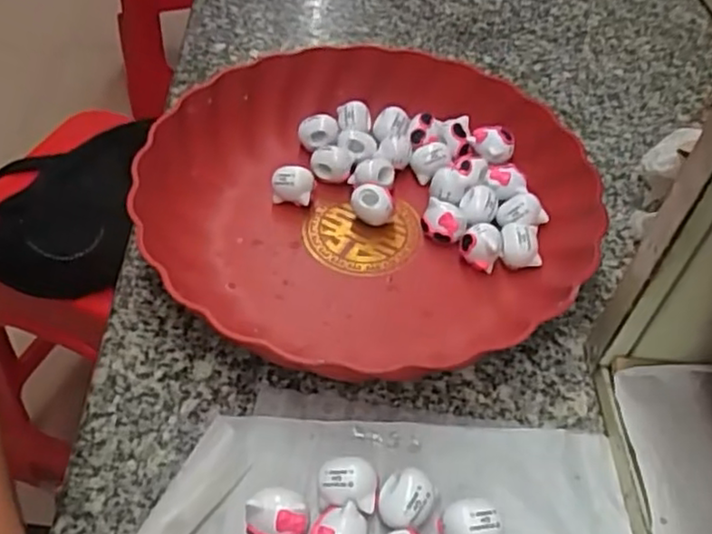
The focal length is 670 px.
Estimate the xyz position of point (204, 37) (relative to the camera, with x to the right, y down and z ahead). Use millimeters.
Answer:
(-121, -184, 539)

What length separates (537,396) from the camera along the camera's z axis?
330 millimetres

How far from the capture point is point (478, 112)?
1.391ft

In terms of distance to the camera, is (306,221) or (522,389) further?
(306,221)

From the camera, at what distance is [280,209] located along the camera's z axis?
407 mm

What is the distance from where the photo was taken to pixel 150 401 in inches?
12.60

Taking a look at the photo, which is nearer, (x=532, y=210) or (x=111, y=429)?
(x=111, y=429)

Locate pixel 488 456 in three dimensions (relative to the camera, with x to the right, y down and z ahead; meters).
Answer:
(0.059, 0.084, 0.298)

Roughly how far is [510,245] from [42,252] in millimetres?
499

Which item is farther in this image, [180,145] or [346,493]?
[180,145]

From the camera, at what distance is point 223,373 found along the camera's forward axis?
1.088ft

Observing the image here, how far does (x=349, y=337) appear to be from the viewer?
349mm

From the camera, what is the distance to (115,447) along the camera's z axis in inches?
11.96

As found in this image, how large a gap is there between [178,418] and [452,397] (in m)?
0.131

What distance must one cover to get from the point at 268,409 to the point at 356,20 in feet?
1.223

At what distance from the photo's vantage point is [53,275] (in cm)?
68.3

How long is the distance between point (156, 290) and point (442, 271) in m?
0.158

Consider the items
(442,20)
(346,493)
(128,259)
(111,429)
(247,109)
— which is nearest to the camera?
(346,493)

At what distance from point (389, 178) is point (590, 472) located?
7.86 inches

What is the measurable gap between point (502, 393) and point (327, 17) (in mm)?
375

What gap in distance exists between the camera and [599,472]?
299 mm

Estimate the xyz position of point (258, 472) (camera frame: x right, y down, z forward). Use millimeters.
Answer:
(-43, 91, 298)

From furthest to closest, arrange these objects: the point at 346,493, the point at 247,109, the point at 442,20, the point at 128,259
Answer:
the point at 442,20 > the point at 247,109 > the point at 128,259 > the point at 346,493
